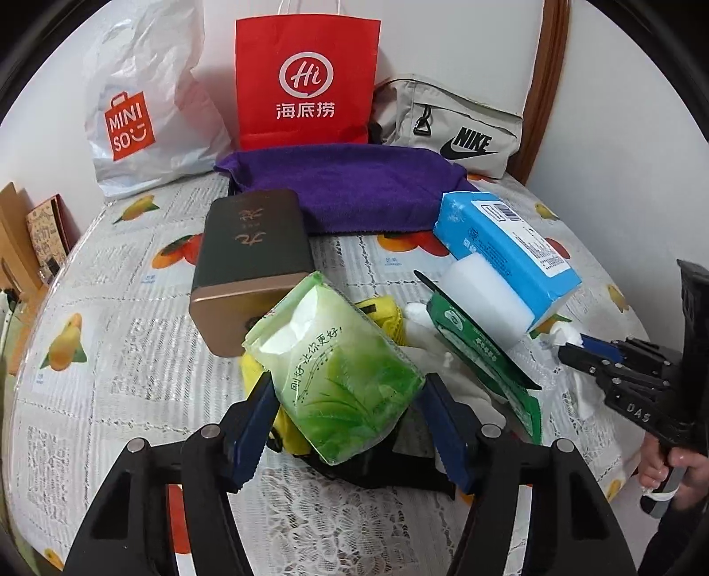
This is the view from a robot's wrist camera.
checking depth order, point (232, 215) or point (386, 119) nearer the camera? Point (232, 215).
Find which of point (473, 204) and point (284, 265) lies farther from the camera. Point (473, 204).
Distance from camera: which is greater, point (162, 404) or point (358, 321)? Point (162, 404).
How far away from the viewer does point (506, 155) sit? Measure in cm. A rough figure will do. Approximately 45cm.
